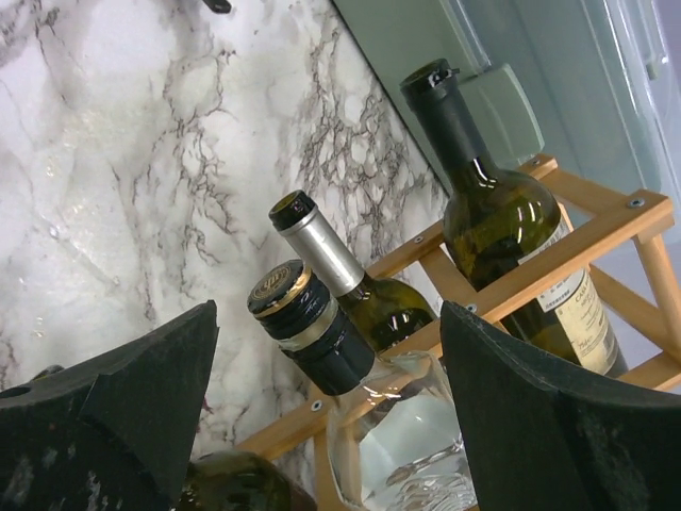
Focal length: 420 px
If the photo is cropped starting at the lower edge, would the wine bottle at (502, 215) be removed before the dark green labelled bottle at (232, 479)? Return JSON. Answer: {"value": "no"}
Which edge of the image, right or left, is the gripper closer to than the wine bottle at (502, 215) is? Return JSON. Answer: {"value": "left"}
Dragging the wine bottle at (502, 215) to the right in the image: toward the centre or away from the centre? Return JSON. Answer: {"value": "away from the centre"}
If this image loads line by line from the bottom up, which of the wine bottle at (502, 215) or the dark green labelled bottle at (232, 479) appears on screen first? Return JSON. Answer: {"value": "the dark green labelled bottle"}
